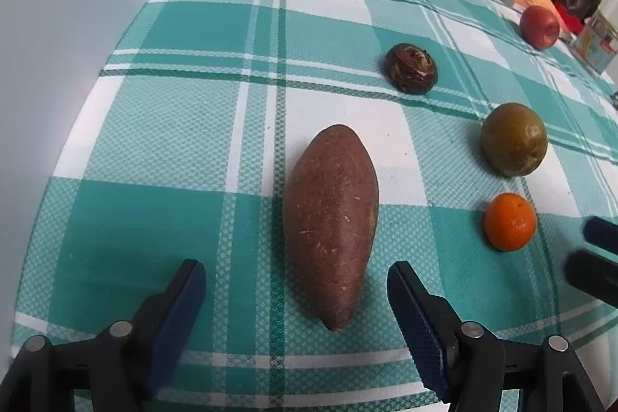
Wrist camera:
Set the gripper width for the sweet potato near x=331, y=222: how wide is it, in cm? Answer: About 3.6 centimetres.
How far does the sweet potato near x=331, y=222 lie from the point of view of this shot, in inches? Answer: About 4.5 inches.
